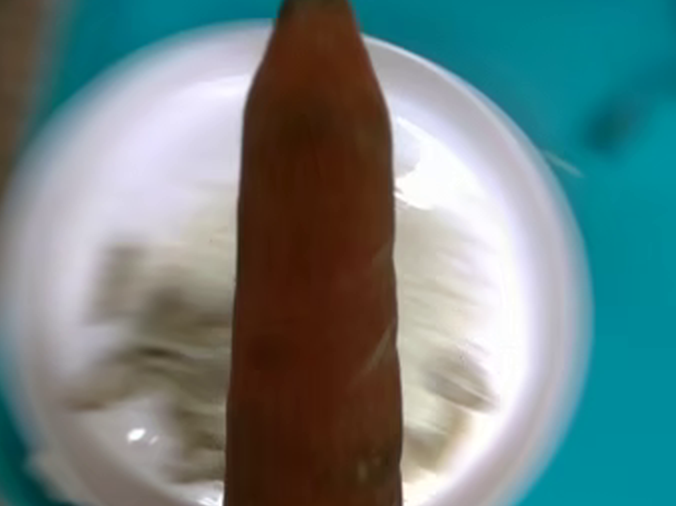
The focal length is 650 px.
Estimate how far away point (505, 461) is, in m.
0.223
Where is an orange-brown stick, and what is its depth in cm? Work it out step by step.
Pixel: (315, 393)
Edge pixels: (235, 329), (395, 336)
Size in pixels = sqrt((395 - 235)^2 + (336 - 329)^2) = 160 px
Real size: about 2.0 cm
Distance = focal length * real size / size in pixels = 650 * 2.0 / 160 = 8.1 cm
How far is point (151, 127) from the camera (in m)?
0.200
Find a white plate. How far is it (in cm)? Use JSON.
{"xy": [141, 143], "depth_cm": 20.2}
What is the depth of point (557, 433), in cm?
23.6
